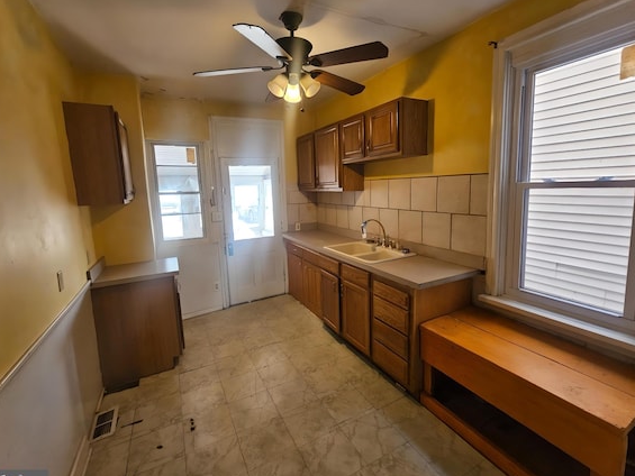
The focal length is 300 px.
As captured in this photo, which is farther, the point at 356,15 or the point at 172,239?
the point at 172,239

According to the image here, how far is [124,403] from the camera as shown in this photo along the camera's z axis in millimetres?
2217

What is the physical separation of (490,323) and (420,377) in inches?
23.7

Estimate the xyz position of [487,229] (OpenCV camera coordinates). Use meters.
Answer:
(1.16, -0.06, 2.04)

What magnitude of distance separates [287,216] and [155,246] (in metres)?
1.60

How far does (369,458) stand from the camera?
1702mm

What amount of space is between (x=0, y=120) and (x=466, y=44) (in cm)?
262

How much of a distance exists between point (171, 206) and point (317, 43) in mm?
2274

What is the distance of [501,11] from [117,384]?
376cm

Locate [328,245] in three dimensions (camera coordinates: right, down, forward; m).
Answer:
(0.12, 0.07, 3.21)

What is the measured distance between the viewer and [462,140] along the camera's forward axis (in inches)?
84.2

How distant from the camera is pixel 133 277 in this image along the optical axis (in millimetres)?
2343

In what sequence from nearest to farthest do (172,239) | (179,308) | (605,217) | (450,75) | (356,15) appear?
1. (605,217)
2. (356,15)
3. (450,75)
4. (179,308)
5. (172,239)

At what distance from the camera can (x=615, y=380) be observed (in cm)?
138

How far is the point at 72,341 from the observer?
5.93 feet

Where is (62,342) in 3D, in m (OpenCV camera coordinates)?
(-1.38, 0.57, 1.66)

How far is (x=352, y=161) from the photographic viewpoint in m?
2.92

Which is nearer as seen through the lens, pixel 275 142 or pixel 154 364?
pixel 154 364

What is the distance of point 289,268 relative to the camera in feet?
13.2

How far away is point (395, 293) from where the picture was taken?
6.99 ft

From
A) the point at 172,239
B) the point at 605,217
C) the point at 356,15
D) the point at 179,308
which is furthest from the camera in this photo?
the point at 172,239

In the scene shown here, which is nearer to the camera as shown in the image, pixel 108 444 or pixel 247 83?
pixel 108 444

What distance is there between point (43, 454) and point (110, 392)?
1.13 metres
